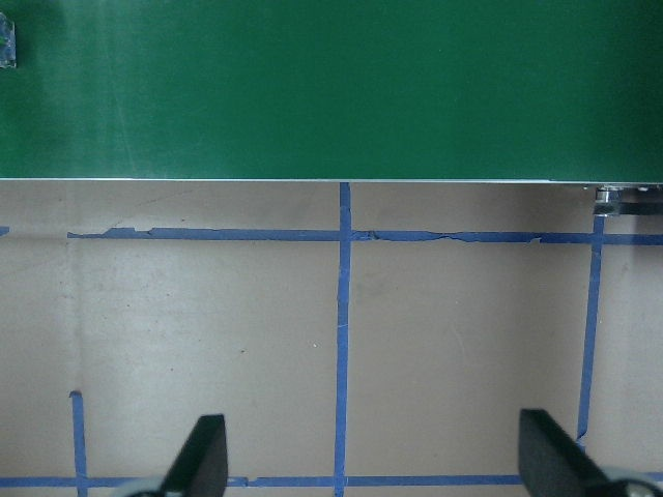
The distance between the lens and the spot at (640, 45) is 35.8 cm.
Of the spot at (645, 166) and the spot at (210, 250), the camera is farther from the spot at (210, 250).
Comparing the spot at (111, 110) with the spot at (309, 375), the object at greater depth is the spot at (309, 375).
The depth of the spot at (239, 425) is 45.7 cm.
